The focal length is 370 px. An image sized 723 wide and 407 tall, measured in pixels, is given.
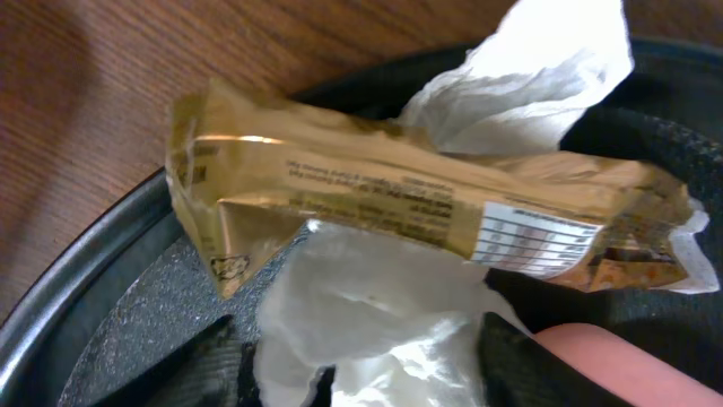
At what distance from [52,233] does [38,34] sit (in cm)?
5.3

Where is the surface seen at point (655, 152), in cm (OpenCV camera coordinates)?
(9.6, -1.7, 11.9)

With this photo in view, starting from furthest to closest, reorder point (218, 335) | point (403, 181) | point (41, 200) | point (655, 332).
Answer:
point (655, 332) > point (41, 200) > point (218, 335) > point (403, 181)

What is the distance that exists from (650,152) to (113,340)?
179mm

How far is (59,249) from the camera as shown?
0.348 ft

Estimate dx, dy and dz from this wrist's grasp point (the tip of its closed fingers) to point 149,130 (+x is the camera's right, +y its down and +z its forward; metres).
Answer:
(-0.058, -0.054, 0.006)

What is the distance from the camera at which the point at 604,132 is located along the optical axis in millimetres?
114

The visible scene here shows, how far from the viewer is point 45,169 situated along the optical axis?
99mm

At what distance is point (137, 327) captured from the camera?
0.360 feet

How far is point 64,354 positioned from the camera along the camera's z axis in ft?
0.337

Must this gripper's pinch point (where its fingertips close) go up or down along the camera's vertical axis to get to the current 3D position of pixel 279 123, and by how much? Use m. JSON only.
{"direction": "up", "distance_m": 0.047}

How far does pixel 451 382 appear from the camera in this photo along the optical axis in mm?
83

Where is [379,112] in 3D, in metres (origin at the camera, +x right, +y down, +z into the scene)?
(0.004, -0.022, 0.088)

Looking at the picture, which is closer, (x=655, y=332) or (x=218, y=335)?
(x=218, y=335)

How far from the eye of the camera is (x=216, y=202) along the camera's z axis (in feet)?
0.201

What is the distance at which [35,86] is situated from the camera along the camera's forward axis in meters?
0.094

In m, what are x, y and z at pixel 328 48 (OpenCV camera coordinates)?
(-0.009, -0.044, 0.103)

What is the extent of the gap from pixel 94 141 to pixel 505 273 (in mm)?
133

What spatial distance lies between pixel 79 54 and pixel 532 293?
157 mm

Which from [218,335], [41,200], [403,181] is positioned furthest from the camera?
[41,200]

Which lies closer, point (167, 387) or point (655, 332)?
point (167, 387)

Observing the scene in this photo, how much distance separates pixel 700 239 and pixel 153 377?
0.178 meters

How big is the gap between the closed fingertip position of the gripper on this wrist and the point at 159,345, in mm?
66

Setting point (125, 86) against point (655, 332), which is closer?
point (125, 86)

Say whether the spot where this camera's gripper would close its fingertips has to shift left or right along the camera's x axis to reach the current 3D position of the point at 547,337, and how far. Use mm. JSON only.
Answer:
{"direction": "right", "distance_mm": 63}

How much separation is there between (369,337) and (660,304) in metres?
0.132

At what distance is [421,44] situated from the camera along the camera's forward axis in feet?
0.349
